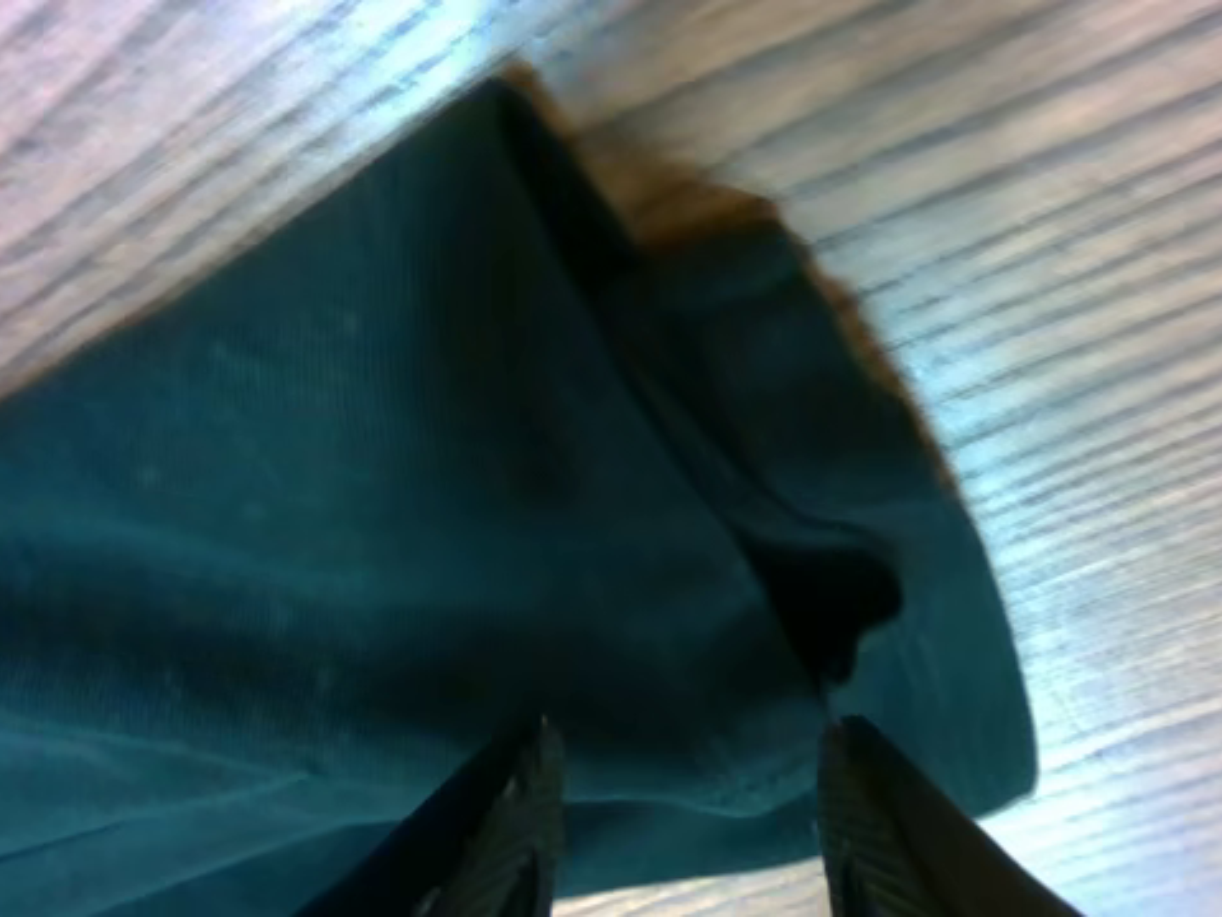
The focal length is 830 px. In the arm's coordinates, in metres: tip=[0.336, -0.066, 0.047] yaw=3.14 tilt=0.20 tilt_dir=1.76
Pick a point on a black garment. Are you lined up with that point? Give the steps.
Black garment: at (487, 475)
Spot straight below the gripper: (677, 515)
Error right in the image ≈ -0.029 m
Error up in the image ≈ 0.007 m
Image right, in the arm's axes = (cos(yaw), sin(yaw)) = (cos(3.14), sin(3.14)) = (-1.000, 0.002)
Image up, in the arm's axes = (-sin(yaw), cos(yaw)) = (-0.002, -1.000)
Move = error right × image right + error up × image up = -0.029 × (-1.000, 0.002) + 0.007 × (-0.002, -1.000) = (0.029, -0.007) m
Goal = tip + move = (0.336, -0.066) + (0.029, -0.007) = (0.365, -0.073) m
Distance to move = √(0.029² + (-0.007)²) = 0.030 m
Lined up (within 0.02 m)? 0.030 ≥ 0.02, so no
